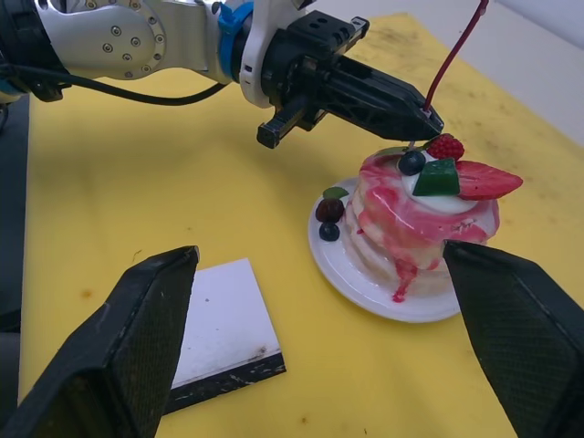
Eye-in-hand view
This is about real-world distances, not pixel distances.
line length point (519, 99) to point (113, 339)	527 millimeters
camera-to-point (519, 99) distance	443 millimeters
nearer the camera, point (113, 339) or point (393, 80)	point (113, 339)
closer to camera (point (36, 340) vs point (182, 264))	point (182, 264)
